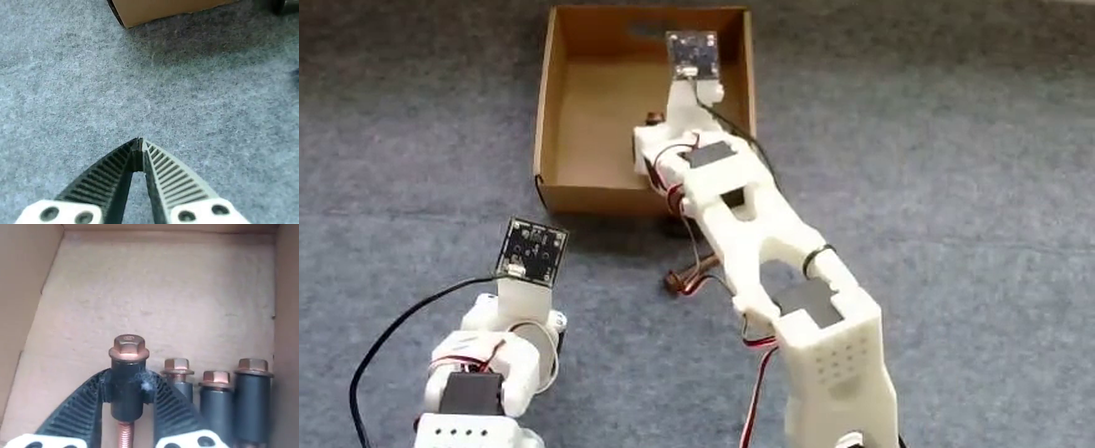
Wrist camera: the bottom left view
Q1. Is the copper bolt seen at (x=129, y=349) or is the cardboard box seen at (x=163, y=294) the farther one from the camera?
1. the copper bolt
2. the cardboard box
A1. 2.

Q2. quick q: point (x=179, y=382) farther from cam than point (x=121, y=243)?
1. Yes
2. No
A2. 2.

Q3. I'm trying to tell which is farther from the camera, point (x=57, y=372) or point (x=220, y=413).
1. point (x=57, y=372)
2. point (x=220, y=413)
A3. 1.

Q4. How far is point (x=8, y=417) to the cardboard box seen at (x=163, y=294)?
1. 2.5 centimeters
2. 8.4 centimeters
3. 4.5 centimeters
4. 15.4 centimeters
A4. 4.

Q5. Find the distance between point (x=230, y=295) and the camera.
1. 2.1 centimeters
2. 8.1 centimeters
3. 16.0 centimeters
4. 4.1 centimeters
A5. 3.

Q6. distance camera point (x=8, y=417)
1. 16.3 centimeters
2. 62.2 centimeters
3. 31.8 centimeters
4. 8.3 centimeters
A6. 1.

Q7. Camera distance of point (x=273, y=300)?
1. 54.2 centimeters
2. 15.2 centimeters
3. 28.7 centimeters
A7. 2.

